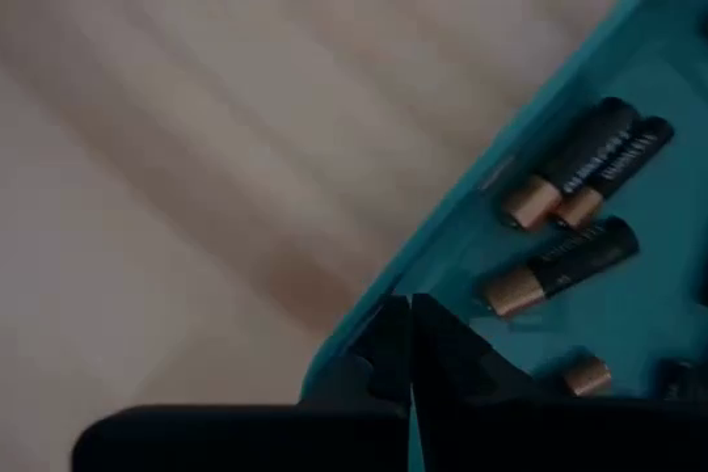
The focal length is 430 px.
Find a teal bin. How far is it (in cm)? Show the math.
Position in the image: (649, 60)
Edge pixels: (477, 161), (704, 354)
Size in the image = sqrt((704 - 477)^2 + (354 - 161)^2) = 298 px
True size ≈ 9.9 cm
Depth = focal length * true size / size in the image = 430 * 9.9 / 298 = 14.3 cm
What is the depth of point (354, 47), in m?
0.149
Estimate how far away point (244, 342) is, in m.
0.159
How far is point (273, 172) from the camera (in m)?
0.154
